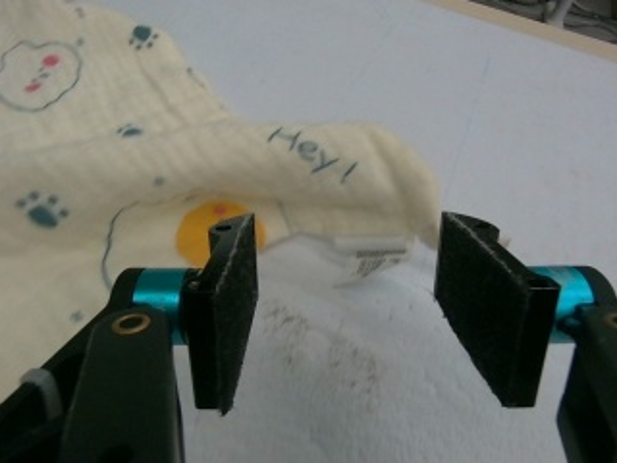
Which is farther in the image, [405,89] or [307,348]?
[405,89]

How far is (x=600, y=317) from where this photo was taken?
6.7 centimetres

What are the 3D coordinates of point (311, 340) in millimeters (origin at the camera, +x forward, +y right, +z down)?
(157, 1, 41)

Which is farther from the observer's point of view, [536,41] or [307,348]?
[536,41]

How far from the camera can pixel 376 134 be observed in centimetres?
14.3

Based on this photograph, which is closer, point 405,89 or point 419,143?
point 419,143

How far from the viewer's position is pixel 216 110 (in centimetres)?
22.4

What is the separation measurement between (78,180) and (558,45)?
0.331 m

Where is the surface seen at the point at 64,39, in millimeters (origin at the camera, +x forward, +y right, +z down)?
(239, -141, -111)

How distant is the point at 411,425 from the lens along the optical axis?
143mm

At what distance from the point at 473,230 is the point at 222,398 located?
6.0 cm

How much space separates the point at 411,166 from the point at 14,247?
151 millimetres

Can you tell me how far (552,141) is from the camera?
241 mm

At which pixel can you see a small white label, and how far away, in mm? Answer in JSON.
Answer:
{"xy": [369, 259], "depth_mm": 176}

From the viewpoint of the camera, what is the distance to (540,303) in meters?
0.069

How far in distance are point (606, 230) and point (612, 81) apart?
14.3 centimetres

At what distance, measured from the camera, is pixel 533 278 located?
2.80 inches

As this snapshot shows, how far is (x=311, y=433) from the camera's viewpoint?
13.9 cm
